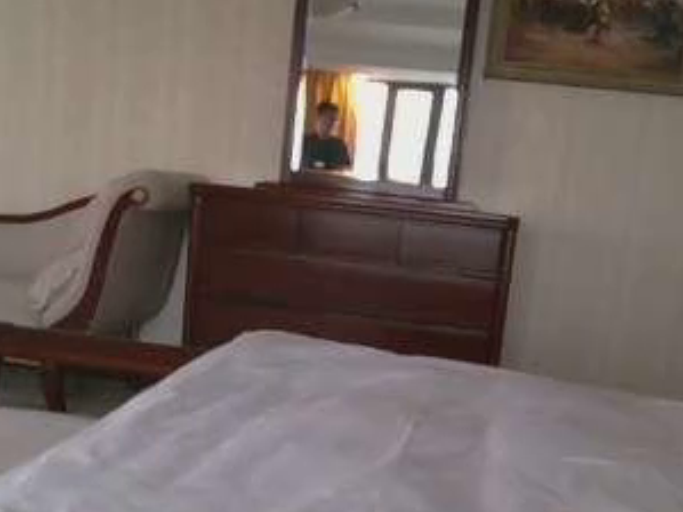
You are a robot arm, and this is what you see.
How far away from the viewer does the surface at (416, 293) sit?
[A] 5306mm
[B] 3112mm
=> [B]
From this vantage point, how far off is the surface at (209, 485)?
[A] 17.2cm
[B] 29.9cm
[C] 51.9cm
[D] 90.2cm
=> [D]
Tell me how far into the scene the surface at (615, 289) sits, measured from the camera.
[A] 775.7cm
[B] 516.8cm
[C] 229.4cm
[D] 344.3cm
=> [D]
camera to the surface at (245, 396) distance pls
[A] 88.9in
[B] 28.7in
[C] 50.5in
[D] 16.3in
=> [C]
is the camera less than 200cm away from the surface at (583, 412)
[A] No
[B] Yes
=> [B]
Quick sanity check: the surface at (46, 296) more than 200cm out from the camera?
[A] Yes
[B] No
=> [A]
